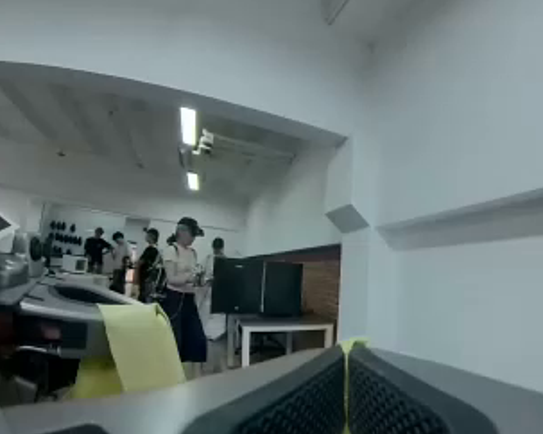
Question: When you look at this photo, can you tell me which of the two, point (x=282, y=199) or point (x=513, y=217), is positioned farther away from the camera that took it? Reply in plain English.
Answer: Of the two, point (x=282, y=199) and point (x=513, y=217), the farther is point (x=282, y=199).

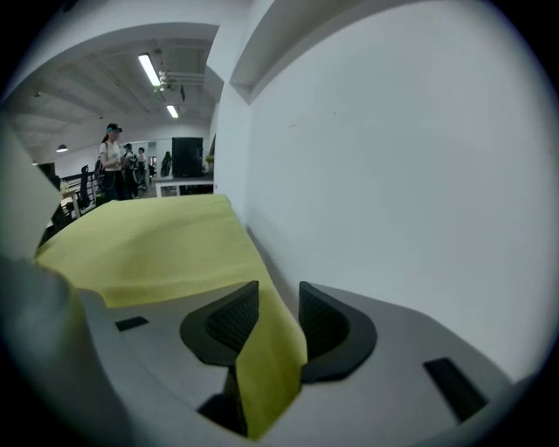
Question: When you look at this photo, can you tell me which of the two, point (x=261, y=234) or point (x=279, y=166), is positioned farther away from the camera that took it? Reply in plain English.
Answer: Of the two, point (x=261, y=234) and point (x=279, y=166), the farther is point (x=261, y=234).

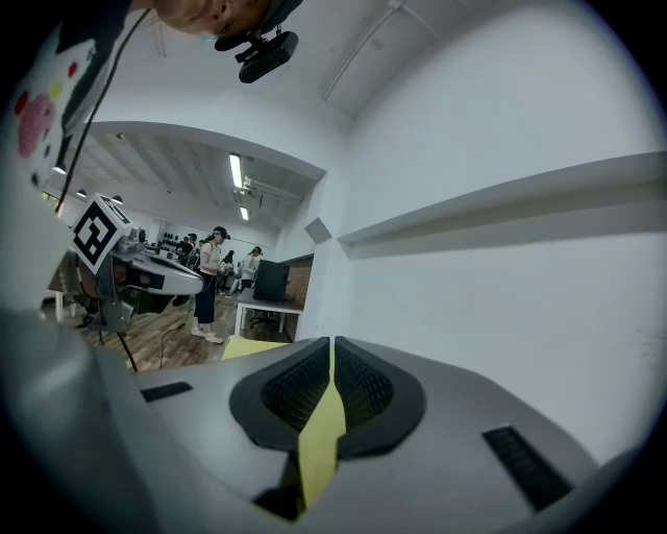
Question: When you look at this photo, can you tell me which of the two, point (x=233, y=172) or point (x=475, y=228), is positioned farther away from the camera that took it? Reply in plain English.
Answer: Of the two, point (x=233, y=172) and point (x=475, y=228), the farther is point (x=233, y=172).

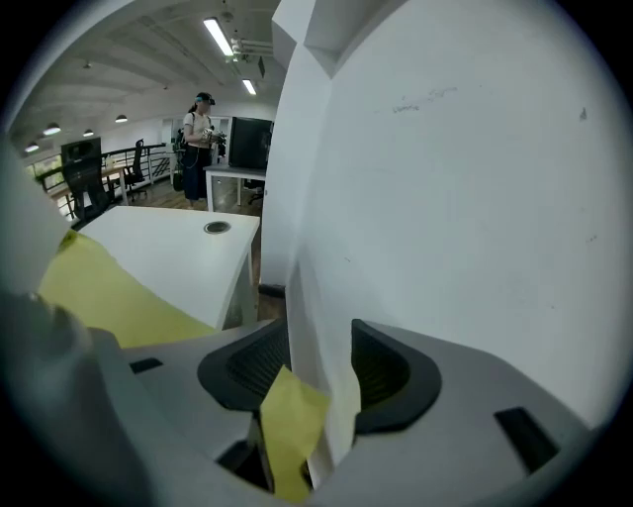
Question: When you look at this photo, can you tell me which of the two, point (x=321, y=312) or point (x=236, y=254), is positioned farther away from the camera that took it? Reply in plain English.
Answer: Of the two, point (x=321, y=312) and point (x=236, y=254), the farther is point (x=321, y=312).

